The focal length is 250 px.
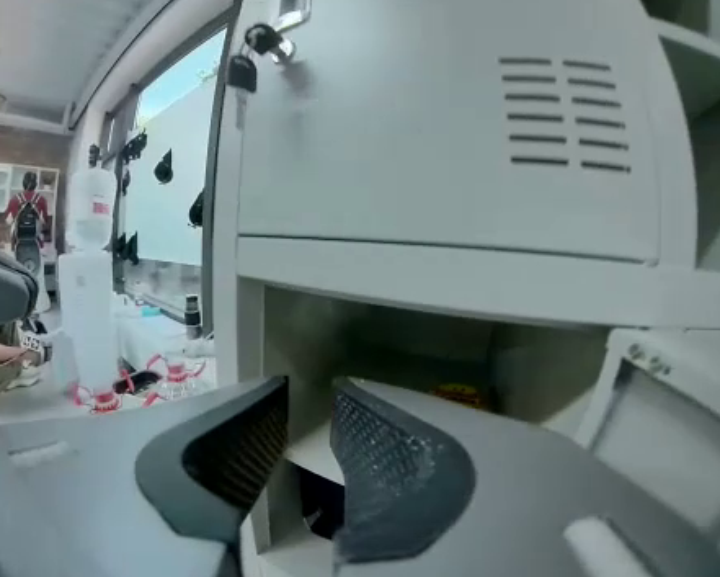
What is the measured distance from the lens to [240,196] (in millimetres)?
159

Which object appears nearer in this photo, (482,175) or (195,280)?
(482,175)

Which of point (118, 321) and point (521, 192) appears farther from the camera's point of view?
point (118, 321)

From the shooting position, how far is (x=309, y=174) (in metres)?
0.138

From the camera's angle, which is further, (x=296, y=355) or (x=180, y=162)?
(x=180, y=162)

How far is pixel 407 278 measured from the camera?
0.130m

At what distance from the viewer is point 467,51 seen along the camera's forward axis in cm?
9.5

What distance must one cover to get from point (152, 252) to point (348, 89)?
6.781ft

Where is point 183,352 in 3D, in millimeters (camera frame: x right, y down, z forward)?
(-815, 326, 977)

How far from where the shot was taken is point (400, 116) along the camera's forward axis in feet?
0.378

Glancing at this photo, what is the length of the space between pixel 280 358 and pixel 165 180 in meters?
1.829

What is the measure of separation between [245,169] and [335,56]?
10.1cm

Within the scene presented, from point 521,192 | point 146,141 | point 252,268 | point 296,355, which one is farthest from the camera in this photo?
point 146,141

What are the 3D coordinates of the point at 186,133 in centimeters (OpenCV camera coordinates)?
(-109.3, -99.7, 115.3)

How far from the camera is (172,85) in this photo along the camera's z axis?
1.182 metres

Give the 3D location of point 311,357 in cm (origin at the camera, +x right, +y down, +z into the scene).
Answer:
(-5.3, 7.8, 27.0)

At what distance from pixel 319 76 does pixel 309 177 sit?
0.070m

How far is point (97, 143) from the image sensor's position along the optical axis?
1.652m

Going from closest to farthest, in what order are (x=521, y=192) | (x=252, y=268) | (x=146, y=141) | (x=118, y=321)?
1. (x=521, y=192)
2. (x=252, y=268)
3. (x=118, y=321)
4. (x=146, y=141)

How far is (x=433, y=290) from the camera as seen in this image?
127 mm

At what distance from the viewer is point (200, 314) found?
3.814 feet

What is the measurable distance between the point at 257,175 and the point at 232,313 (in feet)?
0.355

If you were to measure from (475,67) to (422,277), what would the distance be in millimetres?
115
